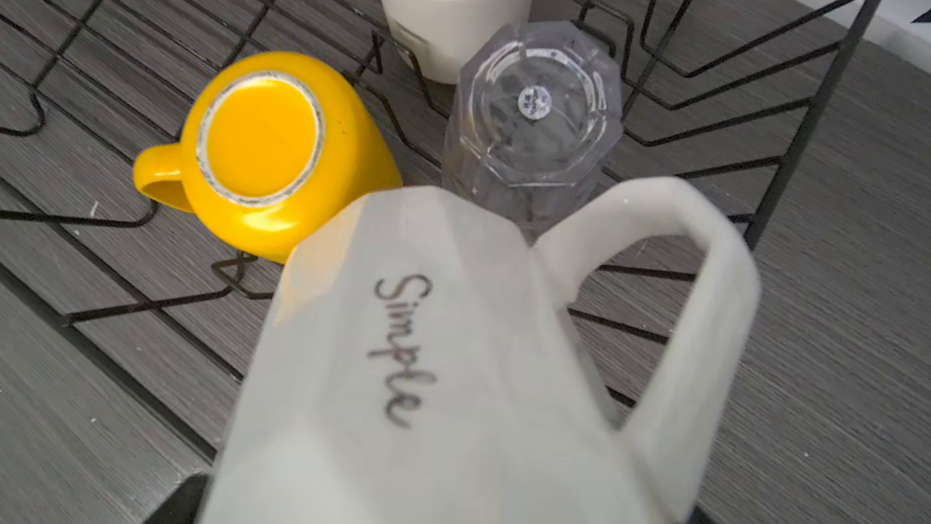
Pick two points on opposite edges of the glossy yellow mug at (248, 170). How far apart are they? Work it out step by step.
Actual size ≈ 8.0 cm
Opposite edges: (186, 212), (359, 97)
Size in pixels = √((359 - 186)² + (212 - 97)²) = 208 px
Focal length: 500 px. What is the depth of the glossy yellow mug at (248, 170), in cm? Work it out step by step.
Depth = focal length × actual size / size in pixels = 500 × 8.0 / 208 = 19.2 cm
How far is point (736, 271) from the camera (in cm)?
8.4
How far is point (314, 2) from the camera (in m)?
0.339
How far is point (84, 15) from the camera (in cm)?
34.7
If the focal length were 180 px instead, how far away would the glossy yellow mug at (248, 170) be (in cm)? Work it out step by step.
Depth = focal length × actual size / size in pixels = 180 × 8.0 / 208 = 6.9 cm
